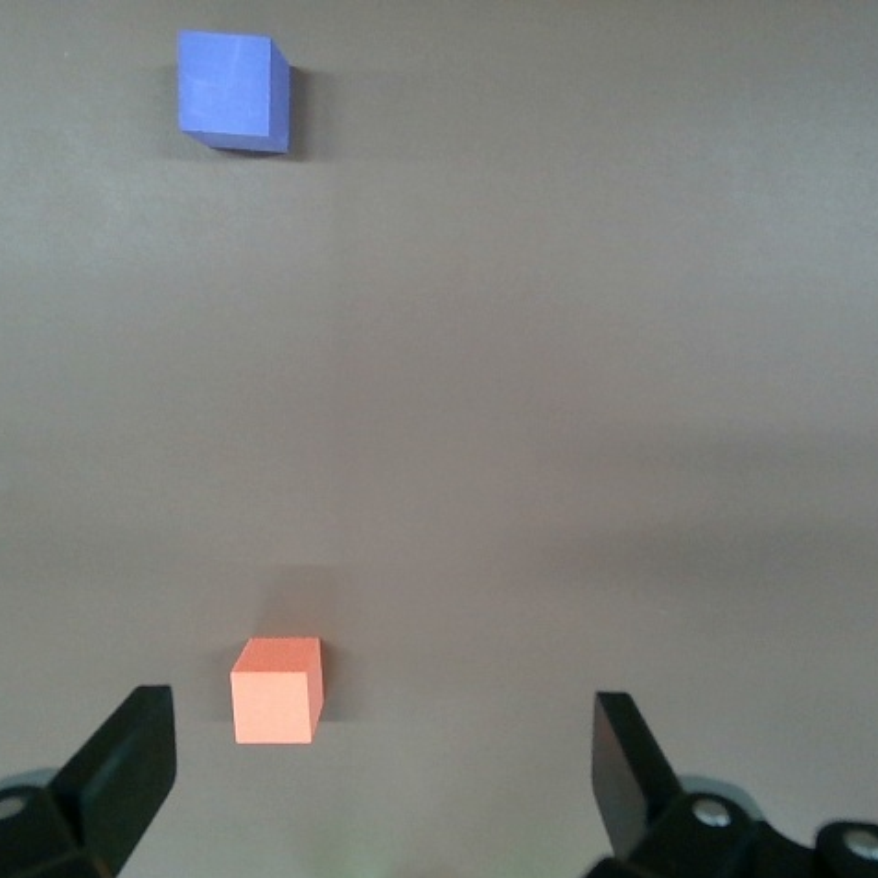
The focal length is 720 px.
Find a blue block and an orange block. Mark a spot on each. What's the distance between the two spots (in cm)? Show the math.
Blue block: at (234, 74), depth ~ 45.7 cm
Orange block: at (278, 670), depth ~ 55.8 cm
Offset in the image plane ~ 41.7 cm
Depth offset = 55.8 - 45.7 = 10.1 cm
Total distance = sqrt(offset in the image plane**2 + depth offset**2) = sqrt(41.7**2 + 10.1**2) = 42.9 cm
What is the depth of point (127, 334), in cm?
55.2
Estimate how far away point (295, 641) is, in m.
0.61
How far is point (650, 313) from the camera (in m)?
0.55
